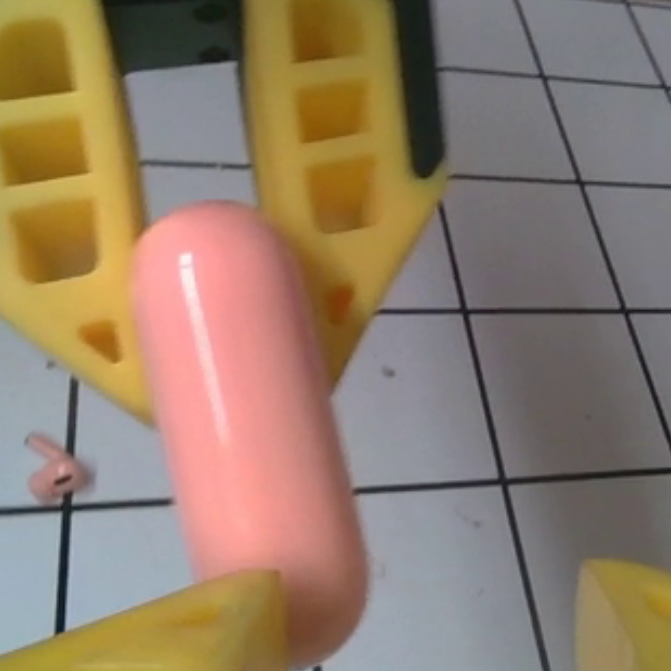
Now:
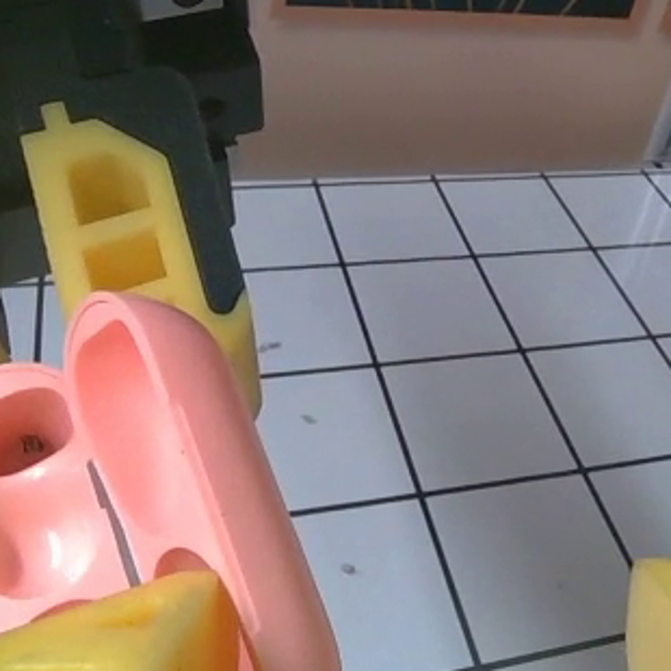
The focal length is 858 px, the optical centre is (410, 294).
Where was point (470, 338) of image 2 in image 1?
[531, 163]
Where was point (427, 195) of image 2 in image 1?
[503, 4]
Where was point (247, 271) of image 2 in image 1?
hidden
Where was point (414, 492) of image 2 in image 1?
[459, 308]
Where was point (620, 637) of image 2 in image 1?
[636, 475]
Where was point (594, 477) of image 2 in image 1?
[635, 319]
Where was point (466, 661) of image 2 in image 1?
[492, 473]
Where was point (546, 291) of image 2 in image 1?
[612, 125]
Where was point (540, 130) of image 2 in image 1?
out of view
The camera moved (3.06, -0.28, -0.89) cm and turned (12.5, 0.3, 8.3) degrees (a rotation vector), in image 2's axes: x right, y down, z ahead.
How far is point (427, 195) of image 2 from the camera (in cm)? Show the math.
In image 1: (503, 4)
Lens distortion: small
Corrected for the turn = (503, 4) rotated by (-12.5, -0.3, -8.3) degrees = (466, 191)
Parallax in x = 466 - 427 = 39 px
Pixels from centre = 466 - 410 = 56 px
Depth = (focal length × move right - pixels from centre × move ahead) / parallax = (858 × 3.06 - 56 × (-0.89)) / 39 = (2625.48 - (-49.84)) / 39 = 2675.32 / 39 = 68.6 cm
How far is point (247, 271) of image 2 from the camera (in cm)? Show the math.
In image 1: hidden, so can't triangulate
Depth ≈ 59.1 cm
